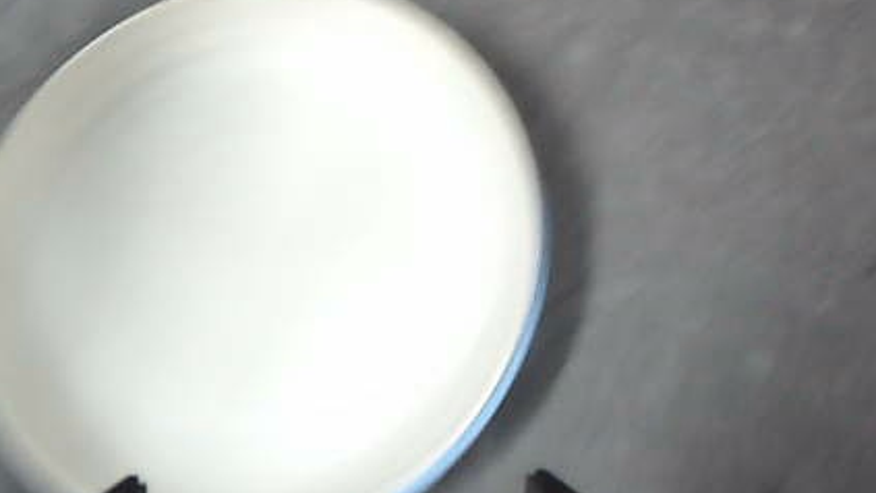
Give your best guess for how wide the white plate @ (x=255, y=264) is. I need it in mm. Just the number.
218

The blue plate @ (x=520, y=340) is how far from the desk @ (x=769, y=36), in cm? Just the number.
14.2

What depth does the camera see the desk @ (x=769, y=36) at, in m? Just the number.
0.316

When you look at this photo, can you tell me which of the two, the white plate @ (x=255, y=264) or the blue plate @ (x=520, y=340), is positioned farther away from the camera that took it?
white plate

